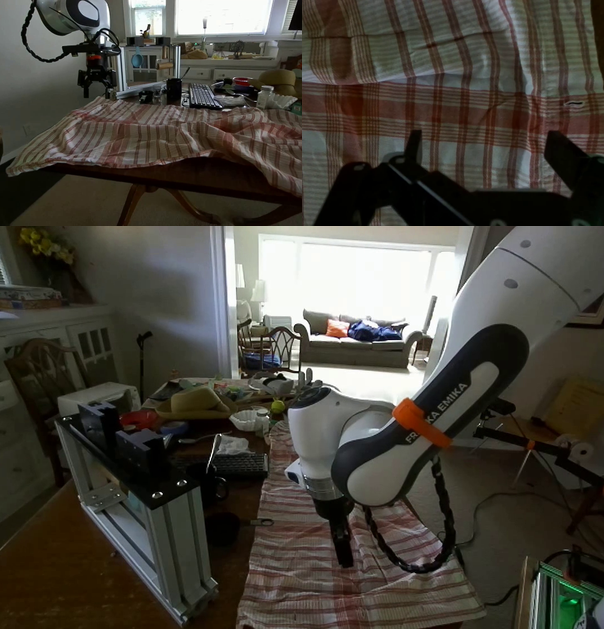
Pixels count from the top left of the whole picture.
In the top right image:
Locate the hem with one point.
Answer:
[601, 124]

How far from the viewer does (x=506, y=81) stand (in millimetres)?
236

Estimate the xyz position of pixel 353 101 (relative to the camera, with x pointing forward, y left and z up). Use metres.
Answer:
(0.236, 0.105, 0.012)

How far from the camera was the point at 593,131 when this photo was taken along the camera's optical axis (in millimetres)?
228

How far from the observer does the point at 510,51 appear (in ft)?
0.764

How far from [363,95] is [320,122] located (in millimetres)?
56

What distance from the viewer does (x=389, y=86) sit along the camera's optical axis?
237 mm

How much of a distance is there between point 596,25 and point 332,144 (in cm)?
29.5

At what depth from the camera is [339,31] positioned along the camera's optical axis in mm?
229

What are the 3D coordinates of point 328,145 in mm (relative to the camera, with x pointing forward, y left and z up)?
(239, 133, -35)

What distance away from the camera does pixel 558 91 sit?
0.225 metres

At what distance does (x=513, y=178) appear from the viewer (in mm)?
244

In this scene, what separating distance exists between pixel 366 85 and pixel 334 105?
4.0 cm

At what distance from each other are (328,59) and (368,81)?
4.4 cm

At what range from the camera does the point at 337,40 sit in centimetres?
22.9
